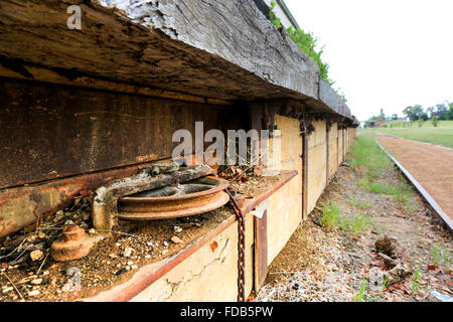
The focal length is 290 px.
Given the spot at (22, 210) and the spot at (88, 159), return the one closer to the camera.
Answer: The spot at (22, 210).
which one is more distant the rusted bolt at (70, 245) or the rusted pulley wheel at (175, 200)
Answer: The rusted pulley wheel.
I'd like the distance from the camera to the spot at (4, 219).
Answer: 591 mm.
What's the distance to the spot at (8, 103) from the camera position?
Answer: 587 mm.
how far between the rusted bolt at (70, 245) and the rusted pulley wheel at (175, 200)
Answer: 222 mm.
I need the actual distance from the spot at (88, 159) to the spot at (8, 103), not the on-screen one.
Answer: 204 mm.
